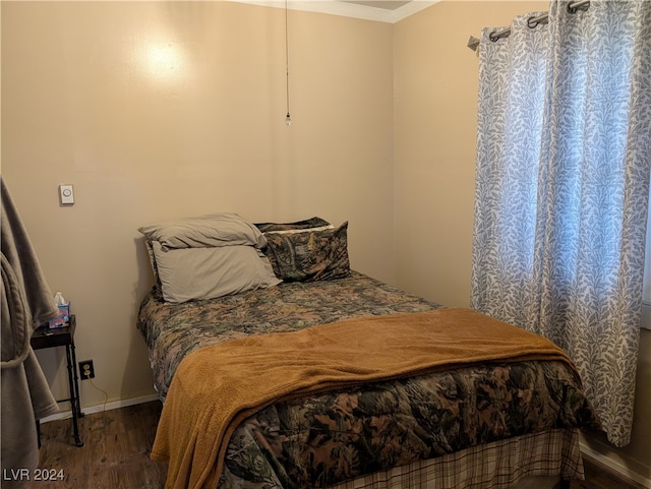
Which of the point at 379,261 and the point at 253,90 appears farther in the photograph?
the point at 379,261

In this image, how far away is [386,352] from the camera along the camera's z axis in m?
1.73

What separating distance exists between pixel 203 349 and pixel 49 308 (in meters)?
0.55

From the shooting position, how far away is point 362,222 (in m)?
3.63

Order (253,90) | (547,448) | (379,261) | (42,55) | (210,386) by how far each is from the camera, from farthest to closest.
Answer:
(379,261) → (253,90) → (42,55) → (547,448) → (210,386)

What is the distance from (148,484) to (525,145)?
2403 mm

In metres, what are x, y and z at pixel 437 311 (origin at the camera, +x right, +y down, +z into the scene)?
(0.50, 0.30, 2.21)

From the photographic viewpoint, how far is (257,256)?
9.43 feet

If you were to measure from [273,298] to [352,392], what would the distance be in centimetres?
115

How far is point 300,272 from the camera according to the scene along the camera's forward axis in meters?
2.90

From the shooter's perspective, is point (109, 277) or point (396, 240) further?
point (396, 240)

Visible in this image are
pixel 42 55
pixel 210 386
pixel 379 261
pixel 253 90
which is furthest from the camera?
pixel 379 261

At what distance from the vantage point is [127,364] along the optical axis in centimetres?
300

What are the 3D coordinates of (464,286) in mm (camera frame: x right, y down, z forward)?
(880, 264, 3150)

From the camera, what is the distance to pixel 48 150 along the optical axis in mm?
2695

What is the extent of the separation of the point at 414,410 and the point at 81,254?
2158 mm

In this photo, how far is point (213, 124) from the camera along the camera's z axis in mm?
3080

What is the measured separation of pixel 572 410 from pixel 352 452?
2.81 feet

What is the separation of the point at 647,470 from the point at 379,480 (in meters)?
1.43

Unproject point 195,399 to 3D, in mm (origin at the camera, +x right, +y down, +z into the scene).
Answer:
(-396, 472, 1519)

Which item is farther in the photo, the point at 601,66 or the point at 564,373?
the point at 601,66

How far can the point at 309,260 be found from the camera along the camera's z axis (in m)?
2.94

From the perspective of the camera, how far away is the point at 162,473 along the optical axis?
7.43ft
